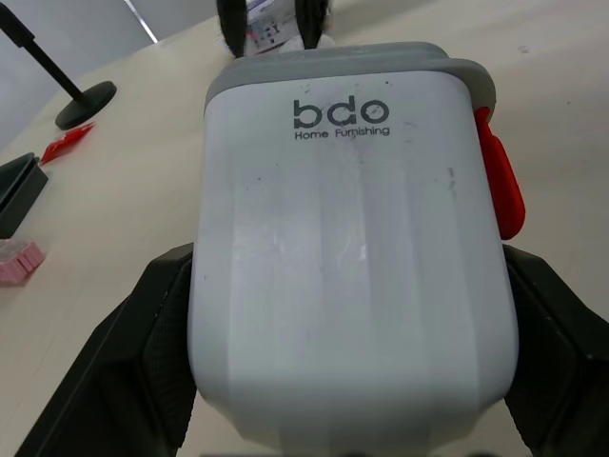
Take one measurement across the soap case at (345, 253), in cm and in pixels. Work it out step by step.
Actual span ≈ 5.8 cm
Edge pixels: (192, 265), (500, 242)
Apparent span = √((500 − 192)² + (265 − 242)²) = 309 px
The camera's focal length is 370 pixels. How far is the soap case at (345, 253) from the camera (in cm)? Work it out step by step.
Distance = focal length × actual span ÷ apparent span = 370 × 5.8 ÷ 309 = 6.9 cm
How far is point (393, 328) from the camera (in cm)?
6.1
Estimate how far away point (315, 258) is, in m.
0.07
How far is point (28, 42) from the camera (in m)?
0.47
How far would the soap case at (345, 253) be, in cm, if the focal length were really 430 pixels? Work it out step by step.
Distance = focal length × actual span ÷ apparent span = 430 × 5.8 ÷ 309 = 8.1 cm
